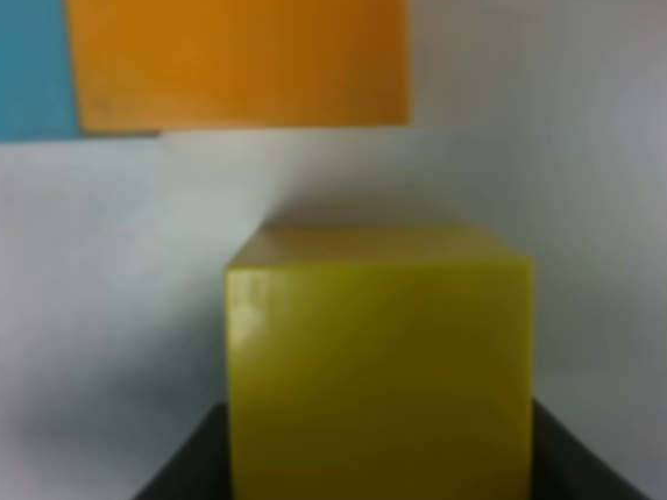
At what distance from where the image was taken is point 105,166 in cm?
12.3

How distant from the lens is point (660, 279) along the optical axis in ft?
0.401

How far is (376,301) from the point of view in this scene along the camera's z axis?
93mm

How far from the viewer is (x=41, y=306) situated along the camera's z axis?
0.414 feet

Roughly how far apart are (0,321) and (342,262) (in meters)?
0.071

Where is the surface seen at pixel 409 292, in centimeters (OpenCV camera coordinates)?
(1.0, 0.6, 9.3)

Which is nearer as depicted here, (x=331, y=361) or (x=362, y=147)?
(x=331, y=361)

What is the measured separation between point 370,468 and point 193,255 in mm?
50

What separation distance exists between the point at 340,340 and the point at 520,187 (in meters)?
0.047

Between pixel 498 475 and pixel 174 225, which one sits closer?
pixel 498 475

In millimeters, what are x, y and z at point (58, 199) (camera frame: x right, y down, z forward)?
(-48, -9, 123)

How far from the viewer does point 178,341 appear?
127 millimetres

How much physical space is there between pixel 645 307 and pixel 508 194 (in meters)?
0.031

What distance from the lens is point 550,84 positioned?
0.386 ft

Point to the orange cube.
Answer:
(234, 52)

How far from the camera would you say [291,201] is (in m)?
0.122

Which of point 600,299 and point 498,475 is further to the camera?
point 600,299

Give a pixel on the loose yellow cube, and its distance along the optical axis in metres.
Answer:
(380,379), 0.094 metres

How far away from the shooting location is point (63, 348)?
0.418 ft
